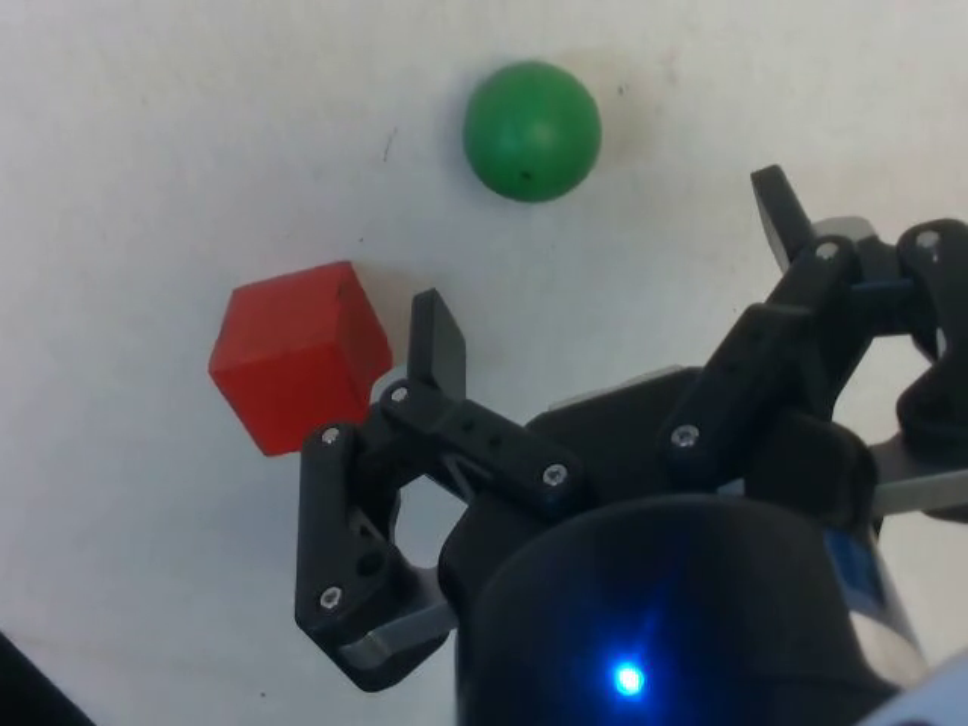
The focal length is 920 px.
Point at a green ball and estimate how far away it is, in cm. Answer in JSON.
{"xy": [533, 129], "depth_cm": 27.9}
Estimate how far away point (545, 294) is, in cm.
36.8
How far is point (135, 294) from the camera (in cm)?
36.8
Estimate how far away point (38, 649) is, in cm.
54.0
